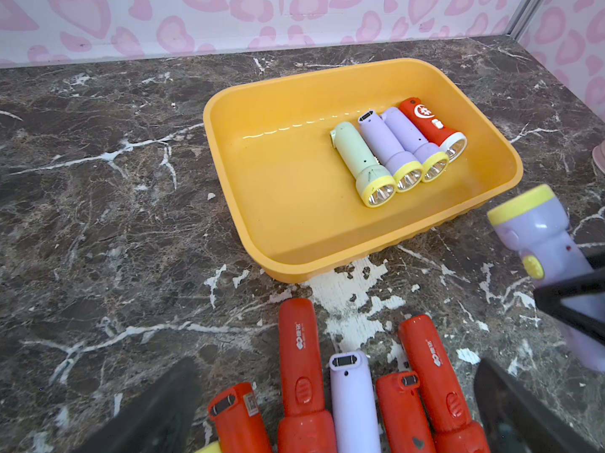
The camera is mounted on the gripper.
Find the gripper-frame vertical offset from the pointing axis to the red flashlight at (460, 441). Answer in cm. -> 16.6 cm down.
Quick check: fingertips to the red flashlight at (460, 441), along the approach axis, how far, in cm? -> ~6.0 cm.
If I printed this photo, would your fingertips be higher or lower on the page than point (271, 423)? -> Higher.
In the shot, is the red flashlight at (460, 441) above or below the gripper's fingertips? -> Below.
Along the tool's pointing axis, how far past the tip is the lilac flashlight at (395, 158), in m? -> ~0.294 m.
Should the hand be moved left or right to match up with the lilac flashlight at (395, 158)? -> Right.
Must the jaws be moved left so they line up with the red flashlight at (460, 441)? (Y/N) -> N.
